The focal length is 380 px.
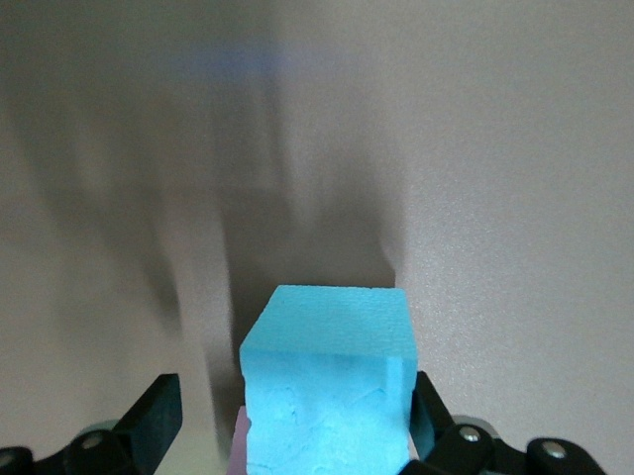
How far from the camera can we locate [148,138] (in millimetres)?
173

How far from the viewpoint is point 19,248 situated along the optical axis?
188 millimetres

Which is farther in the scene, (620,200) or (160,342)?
(160,342)

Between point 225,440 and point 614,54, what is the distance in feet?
0.859

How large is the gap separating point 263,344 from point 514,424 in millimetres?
154

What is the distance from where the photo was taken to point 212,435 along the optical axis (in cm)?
21.0

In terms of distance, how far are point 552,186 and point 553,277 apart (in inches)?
1.72

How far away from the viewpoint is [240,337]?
19.5 centimetres

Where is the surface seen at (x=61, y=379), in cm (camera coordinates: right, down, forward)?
(-13.9, 7.6, 20.5)

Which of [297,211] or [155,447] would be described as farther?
[297,211]

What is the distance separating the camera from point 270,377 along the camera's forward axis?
13.0 centimetres

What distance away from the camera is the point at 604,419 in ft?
0.652

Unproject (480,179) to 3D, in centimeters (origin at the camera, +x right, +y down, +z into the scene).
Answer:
(7.3, -2.7, 17.2)

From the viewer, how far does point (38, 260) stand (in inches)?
7.45

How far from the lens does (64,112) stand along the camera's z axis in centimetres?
17.2

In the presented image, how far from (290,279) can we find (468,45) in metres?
0.129

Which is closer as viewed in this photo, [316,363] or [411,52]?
[316,363]
